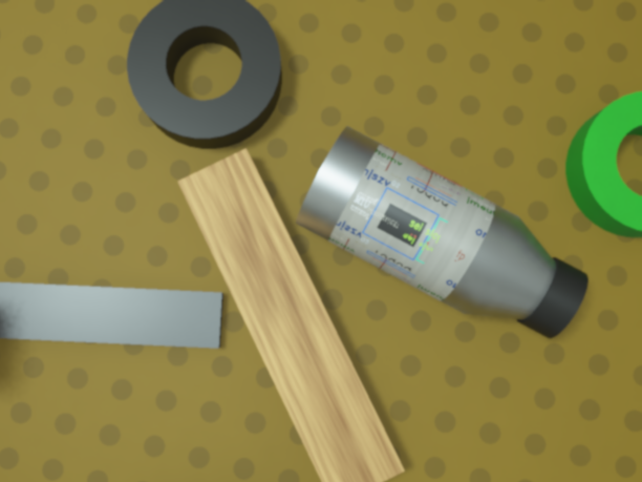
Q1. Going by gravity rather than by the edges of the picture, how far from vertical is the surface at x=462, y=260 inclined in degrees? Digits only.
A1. 70

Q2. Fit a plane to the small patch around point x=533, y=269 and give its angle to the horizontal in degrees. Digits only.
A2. 25

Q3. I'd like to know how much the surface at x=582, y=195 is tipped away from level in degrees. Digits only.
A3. 90

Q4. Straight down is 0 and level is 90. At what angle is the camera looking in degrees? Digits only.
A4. 6

